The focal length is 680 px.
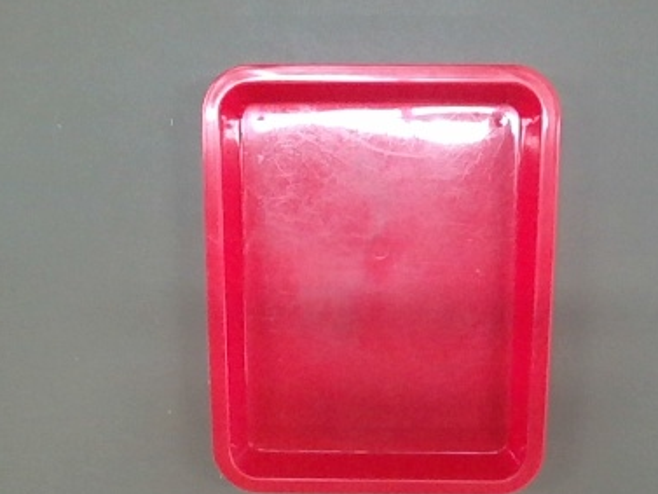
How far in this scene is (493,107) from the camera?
1.711 ft

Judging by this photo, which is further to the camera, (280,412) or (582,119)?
(280,412)

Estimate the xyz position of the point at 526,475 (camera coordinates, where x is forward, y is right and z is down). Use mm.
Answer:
(518, 157, 182)

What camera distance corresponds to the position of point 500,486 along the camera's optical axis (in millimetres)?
518

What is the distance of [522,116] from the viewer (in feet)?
1.693

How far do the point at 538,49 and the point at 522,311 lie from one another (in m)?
0.202

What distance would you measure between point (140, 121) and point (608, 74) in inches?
14.36

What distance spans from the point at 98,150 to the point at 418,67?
0.852ft

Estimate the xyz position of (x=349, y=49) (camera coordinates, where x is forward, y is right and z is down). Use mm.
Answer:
(530, 17, -150)

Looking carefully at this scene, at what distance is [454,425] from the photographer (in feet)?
1.800

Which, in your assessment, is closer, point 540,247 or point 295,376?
point 540,247

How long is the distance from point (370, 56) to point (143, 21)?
0.580ft

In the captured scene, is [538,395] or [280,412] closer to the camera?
[538,395]

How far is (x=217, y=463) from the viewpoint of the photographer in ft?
1.764

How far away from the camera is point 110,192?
0.554 meters

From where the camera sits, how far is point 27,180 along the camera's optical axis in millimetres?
558

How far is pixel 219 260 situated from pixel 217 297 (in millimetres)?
28

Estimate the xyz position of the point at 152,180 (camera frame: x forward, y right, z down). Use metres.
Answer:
(0.551, -0.140, -0.052)

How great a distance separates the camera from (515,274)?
533mm

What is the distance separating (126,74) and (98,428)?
0.292 m

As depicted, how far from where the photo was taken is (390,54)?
20.77 inches
